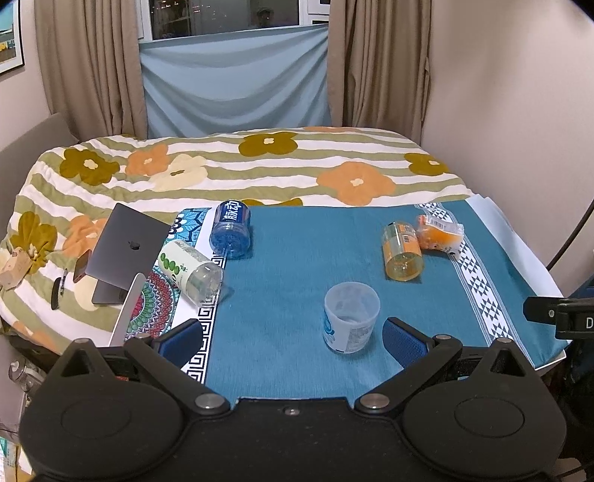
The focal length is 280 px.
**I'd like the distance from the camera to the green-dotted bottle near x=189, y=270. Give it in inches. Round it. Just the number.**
14

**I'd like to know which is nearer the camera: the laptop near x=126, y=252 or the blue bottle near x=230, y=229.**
blue bottle

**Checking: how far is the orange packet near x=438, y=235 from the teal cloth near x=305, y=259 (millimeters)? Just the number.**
230

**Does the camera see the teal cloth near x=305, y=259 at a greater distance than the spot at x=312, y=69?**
no

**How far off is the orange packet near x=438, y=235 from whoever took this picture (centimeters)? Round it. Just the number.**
43

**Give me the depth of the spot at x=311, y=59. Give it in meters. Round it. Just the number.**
1.39

